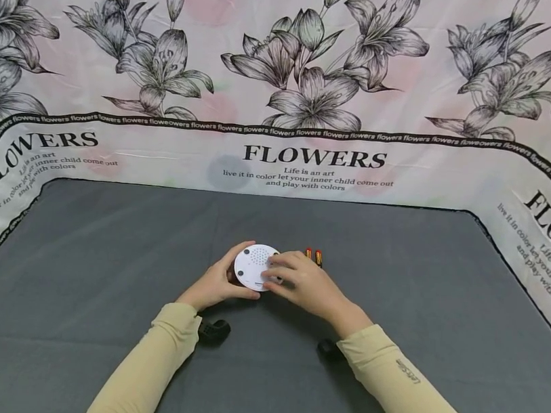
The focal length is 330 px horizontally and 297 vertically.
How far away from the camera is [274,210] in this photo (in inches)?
31.26

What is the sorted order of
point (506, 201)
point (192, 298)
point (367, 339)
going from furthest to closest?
point (506, 201), point (192, 298), point (367, 339)

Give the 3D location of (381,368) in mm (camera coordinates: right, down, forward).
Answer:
(126, 217, 418)

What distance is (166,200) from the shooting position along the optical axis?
0.767 m

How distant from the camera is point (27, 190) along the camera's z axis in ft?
2.086

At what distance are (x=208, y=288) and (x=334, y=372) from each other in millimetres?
227

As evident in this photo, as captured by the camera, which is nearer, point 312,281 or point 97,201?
point 312,281

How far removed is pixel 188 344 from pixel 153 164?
45.3cm

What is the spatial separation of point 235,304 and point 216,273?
7.9 centimetres

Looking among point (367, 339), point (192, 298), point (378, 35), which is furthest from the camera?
point (378, 35)

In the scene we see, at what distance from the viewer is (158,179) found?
759mm

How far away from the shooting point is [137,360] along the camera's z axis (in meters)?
0.380

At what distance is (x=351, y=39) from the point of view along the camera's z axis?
1.870 ft

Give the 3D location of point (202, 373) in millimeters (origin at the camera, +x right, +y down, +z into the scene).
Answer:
(-107, 269, 467)

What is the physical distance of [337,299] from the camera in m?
0.482

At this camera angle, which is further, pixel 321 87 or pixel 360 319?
pixel 321 87

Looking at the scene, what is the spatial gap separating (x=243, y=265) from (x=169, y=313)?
0.151 meters

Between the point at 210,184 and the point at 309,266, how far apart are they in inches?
14.47

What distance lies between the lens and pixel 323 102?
64.6 centimetres

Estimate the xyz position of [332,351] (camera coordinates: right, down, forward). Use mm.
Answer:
(83, 239, 506)

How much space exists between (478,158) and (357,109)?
0.948ft

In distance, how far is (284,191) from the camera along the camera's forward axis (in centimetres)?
79.9

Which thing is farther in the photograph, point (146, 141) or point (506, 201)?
point (506, 201)
